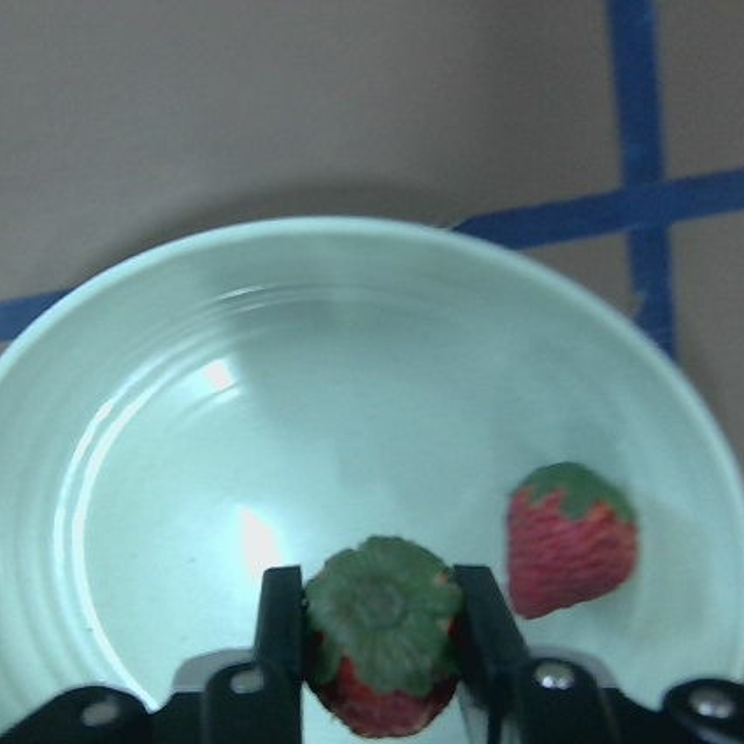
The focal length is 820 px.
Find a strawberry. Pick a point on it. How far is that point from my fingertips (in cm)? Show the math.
Where the fingertips would meet: pixel (380, 617), depth ≈ 15.9 cm
Strawberry: pixel (571, 522), depth ≈ 18.5 cm
Ahead = object depth - fingertip depth = 18.5 - 15.9 = 2.6 cm
Right of the fingertips ≈ 4.5 cm
Down from the fingertips ≈ -1.5 cm
Straight-line distance = sqrt(ahead^2 + right^2 + down^2) = sqrt(2.6^2 + 4.5^2 + (-1.5)^2) = 5.4 cm
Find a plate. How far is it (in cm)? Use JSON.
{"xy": [265, 393], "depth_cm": 19.8}
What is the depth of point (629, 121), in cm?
18.0
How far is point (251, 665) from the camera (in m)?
0.115
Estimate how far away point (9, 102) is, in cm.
18.2
